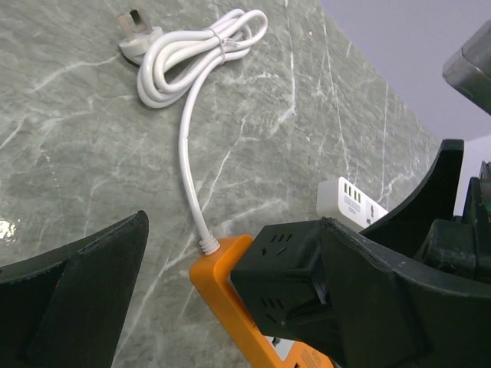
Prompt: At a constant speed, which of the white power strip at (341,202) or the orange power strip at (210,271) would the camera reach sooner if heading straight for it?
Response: The orange power strip

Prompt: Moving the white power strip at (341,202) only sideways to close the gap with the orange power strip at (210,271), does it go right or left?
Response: Left

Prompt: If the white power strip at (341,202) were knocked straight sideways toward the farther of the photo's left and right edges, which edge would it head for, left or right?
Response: Left

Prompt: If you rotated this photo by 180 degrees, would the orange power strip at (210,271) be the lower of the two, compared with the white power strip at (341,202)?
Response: No

